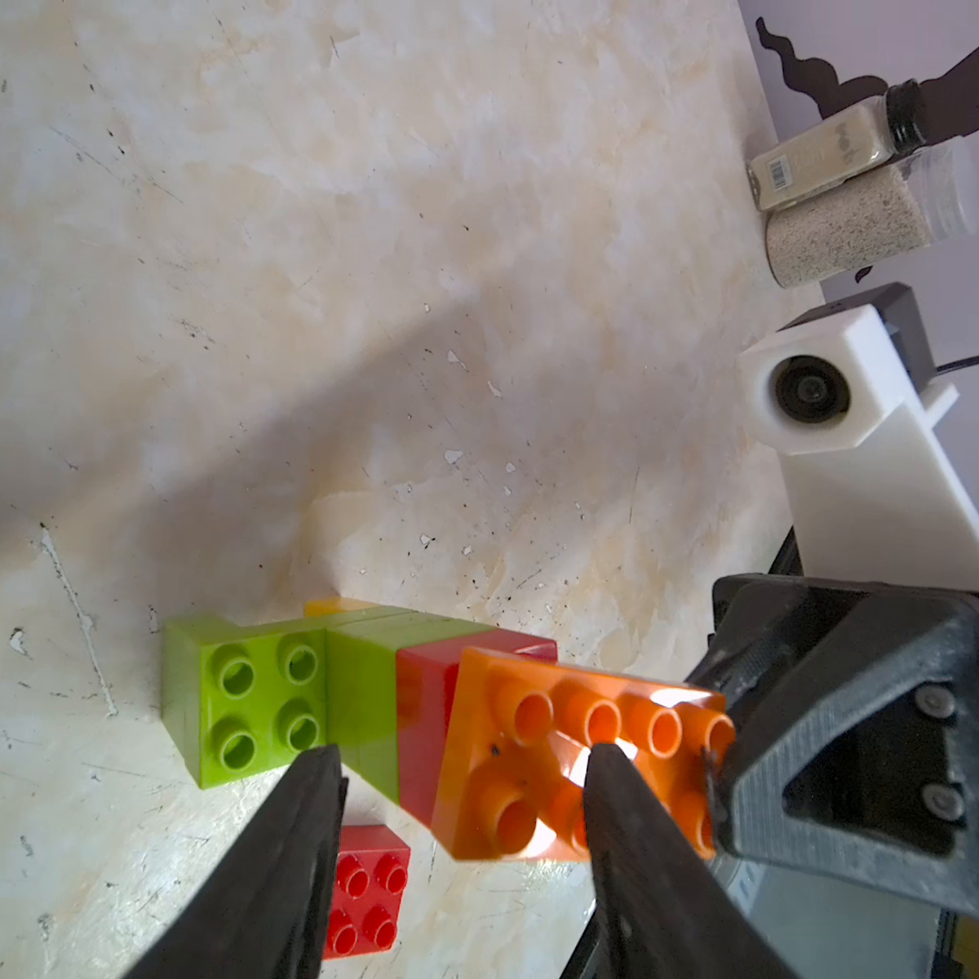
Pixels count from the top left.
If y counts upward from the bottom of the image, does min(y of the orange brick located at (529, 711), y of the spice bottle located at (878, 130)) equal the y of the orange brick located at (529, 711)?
yes
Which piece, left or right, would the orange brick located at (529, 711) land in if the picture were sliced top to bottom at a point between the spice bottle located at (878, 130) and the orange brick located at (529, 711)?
left
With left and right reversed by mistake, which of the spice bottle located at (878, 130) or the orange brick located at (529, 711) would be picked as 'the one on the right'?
the orange brick
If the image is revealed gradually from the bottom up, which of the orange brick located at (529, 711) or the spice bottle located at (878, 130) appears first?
the orange brick
